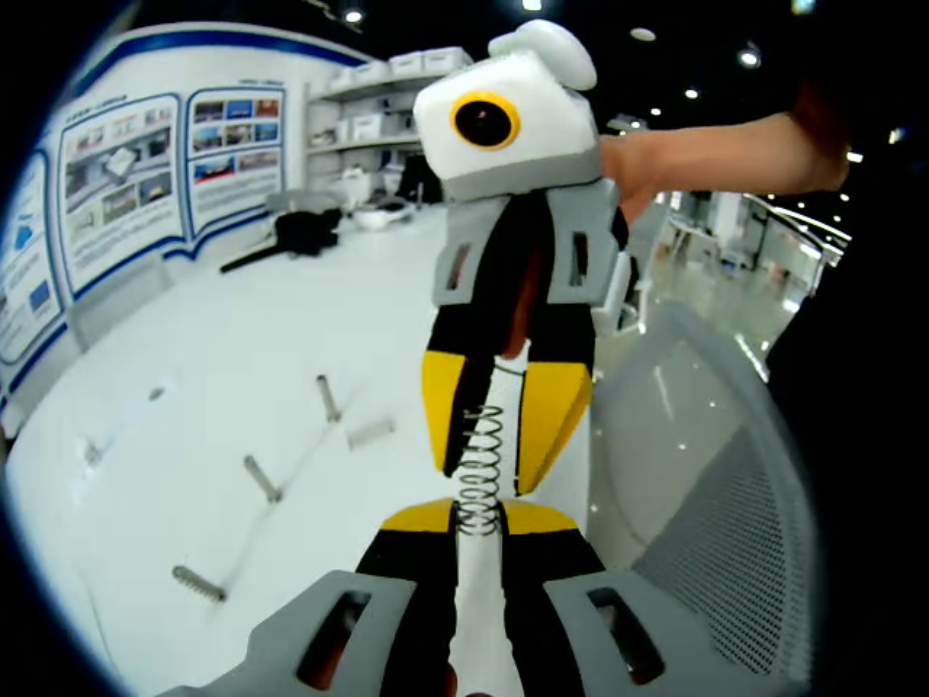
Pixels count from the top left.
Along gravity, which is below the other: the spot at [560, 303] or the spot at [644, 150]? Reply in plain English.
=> Of the spot at [560, 303] and the spot at [644, 150], the spot at [560, 303] is lower.
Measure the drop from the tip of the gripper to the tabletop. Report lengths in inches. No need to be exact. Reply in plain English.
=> The fingertips are 5 inches off the tabletop.
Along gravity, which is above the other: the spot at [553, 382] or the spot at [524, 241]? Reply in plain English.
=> Of the spot at [553, 382] and the spot at [524, 241], the spot at [524, 241] is higher.
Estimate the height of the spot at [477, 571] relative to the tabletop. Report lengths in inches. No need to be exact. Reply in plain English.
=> Measured up from the tabletop, the spot at [477, 571] is at 0 inches.
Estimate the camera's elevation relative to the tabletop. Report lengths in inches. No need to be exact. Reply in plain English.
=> The lens's height over the tabletop is 10 inches.
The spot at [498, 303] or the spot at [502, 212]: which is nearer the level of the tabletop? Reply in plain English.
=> Of the spot at [498, 303] and the spot at [502, 212], the spot at [498, 303] is lower.
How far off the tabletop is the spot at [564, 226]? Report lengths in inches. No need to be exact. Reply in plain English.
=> Measured up from the tabletop, the spot at [564, 226] is at 9 inches.
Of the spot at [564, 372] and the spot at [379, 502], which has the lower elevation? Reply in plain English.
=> The one that's lower is the spot at [379, 502].
